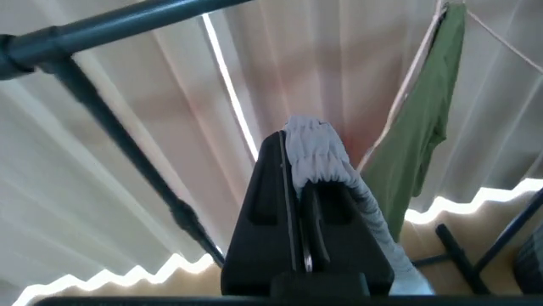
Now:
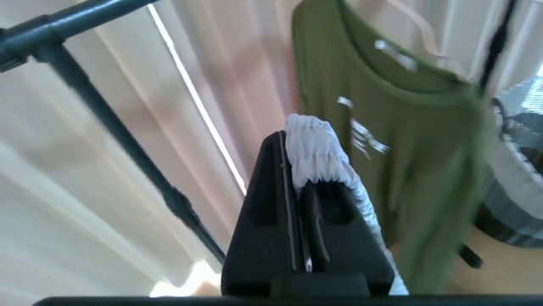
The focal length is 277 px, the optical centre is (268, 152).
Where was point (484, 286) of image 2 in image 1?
out of view
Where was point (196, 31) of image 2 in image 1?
[244, 30]
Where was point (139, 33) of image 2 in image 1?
[184, 26]
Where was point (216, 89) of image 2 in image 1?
[257, 92]
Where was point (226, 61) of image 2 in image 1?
[272, 65]
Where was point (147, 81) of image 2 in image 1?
[186, 74]
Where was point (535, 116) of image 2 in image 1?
out of view
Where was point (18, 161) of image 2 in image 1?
[63, 128]
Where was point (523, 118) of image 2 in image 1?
out of view
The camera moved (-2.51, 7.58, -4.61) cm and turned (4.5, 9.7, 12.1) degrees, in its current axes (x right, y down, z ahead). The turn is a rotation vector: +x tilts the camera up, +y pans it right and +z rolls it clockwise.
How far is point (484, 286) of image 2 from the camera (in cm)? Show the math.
Match in image 1: out of view, so can't triangulate
Estimated depth ≈ 95.3 cm
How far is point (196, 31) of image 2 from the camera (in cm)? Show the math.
Match in image 1: (244, 30)
Lens distortion: small
With the camera's turn undone = (244, 30) rotated by (-4.5, -9.7, -12.1) degrees = (174, 64)
Parallax in y = 64 - 31 = 33 px
Pixels from centre = 64 - 152 = -88 px
Depth = (focal length * move down - pixels from centre * move ahead) / parallax = (277 * 7.58 - (-88) * (-4.61)) / 33 = (2099.66 - 405.68) / 33 = 1693.98 / 33 = 51.3 cm
